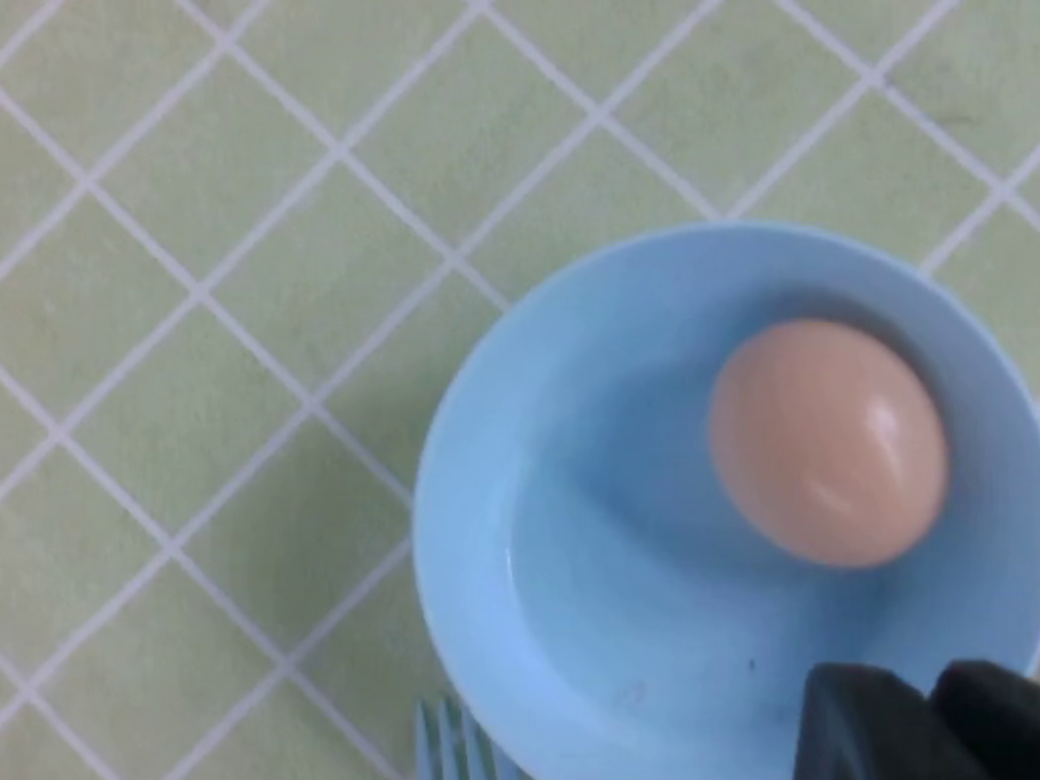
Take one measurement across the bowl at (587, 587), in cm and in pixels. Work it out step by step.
Physical size ≈ 12.3 cm
Edge pixels: (468, 703), (986, 335)
Size in the image = √((986 − 468)² + (703 − 335)²) = 635 px
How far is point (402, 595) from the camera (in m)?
0.29
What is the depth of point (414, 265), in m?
0.30
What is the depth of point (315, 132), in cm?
30.8
